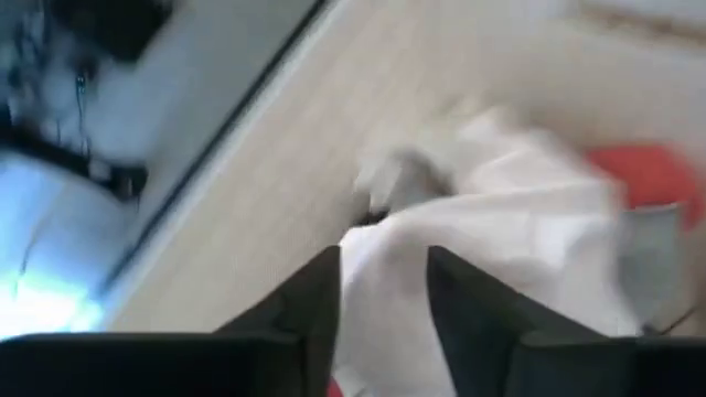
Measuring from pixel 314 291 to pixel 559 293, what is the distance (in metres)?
0.179

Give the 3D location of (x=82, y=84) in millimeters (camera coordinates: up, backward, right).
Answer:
(803, -2416, -1870)

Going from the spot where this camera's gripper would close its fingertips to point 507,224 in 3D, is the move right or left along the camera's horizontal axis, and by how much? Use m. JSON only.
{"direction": "right", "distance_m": 0.078}

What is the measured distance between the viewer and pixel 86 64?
2.435 m

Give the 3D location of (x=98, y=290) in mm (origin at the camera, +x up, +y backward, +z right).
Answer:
(-446, -1775, -1290)

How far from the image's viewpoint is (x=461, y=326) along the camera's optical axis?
0.263ft

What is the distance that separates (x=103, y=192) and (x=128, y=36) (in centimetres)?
105.3

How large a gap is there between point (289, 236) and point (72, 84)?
2.968 metres

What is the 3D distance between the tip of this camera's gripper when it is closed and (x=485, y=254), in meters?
0.109

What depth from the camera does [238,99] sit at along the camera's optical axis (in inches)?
71.35

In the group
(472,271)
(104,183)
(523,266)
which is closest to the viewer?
(472,271)

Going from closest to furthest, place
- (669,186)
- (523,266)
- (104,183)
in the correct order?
(523,266)
(669,186)
(104,183)

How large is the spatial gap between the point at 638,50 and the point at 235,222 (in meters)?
0.270

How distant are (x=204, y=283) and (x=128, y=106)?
93.38 inches

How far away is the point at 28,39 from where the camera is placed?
7.141ft

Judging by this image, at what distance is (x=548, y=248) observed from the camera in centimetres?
20.5

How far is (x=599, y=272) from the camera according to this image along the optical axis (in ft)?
0.680

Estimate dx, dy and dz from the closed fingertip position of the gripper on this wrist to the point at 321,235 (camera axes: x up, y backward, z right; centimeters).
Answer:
(-1.2, -21.7, -4.1)

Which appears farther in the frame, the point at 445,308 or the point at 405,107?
the point at 405,107

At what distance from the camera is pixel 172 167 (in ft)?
6.057

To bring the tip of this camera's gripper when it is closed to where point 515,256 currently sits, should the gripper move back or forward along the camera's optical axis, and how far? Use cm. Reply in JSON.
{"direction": "forward", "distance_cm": 9.1}

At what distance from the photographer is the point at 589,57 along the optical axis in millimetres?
227

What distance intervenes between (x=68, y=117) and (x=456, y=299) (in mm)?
3033

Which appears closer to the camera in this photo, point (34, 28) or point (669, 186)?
point (669, 186)

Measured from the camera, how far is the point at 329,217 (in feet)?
1.056

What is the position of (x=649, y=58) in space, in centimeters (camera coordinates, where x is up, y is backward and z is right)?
(8.2, -20.2, 16.8)
